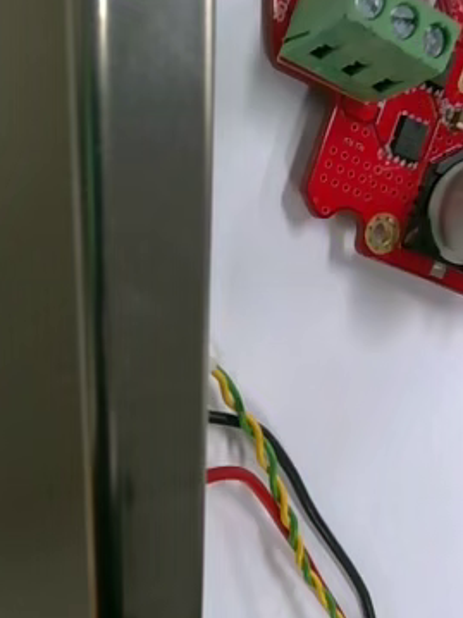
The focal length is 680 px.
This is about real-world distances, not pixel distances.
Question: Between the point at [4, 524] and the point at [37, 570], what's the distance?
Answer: 1.1 centimeters.

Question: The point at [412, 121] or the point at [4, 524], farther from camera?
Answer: The point at [412, 121].

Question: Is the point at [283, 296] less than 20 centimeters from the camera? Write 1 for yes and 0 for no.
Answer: 1

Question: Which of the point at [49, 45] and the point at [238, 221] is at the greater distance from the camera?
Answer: The point at [238, 221].

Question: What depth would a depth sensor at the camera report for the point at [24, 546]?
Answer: 10.1 centimeters.

